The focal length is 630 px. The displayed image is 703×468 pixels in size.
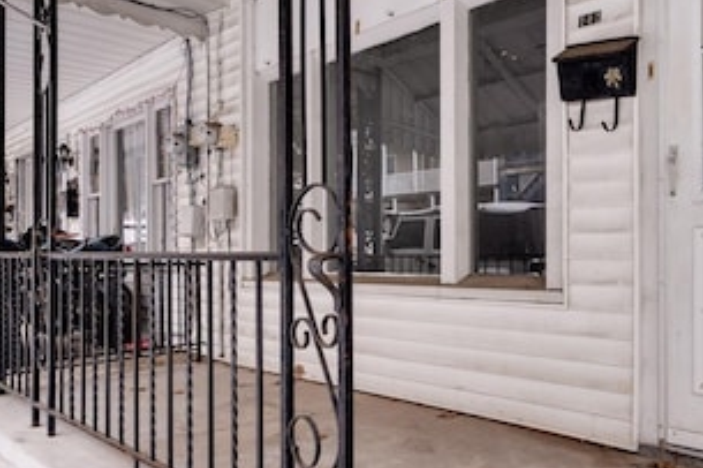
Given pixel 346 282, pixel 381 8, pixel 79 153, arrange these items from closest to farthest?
pixel 346 282
pixel 381 8
pixel 79 153

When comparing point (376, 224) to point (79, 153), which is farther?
point (79, 153)

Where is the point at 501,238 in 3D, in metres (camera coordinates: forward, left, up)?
(3.41, -0.84, -0.03)

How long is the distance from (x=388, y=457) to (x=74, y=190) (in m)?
7.09

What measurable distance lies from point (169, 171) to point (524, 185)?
165 inches

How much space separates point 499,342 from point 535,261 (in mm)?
475

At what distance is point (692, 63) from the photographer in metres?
2.36

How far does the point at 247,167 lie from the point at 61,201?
4.75 meters

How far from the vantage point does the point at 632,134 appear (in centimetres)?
253

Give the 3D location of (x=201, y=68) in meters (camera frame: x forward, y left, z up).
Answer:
(5.85, 1.19, 1.40)

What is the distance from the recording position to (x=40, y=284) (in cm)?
337

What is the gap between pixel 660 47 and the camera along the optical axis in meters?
2.46

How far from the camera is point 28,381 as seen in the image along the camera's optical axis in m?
3.58

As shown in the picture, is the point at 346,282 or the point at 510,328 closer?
the point at 346,282

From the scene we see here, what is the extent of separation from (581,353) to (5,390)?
10.2 ft

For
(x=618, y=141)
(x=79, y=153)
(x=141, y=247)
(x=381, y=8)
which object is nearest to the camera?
(x=618, y=141)

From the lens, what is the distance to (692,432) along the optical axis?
7.50ft

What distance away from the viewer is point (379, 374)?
374cm

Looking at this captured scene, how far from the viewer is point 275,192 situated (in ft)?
17.0

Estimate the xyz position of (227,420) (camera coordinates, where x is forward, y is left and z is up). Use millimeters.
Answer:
(3216, 563, -905)

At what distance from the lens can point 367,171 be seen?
4.35 m

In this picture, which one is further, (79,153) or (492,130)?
(79,153)

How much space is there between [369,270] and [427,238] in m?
0.56
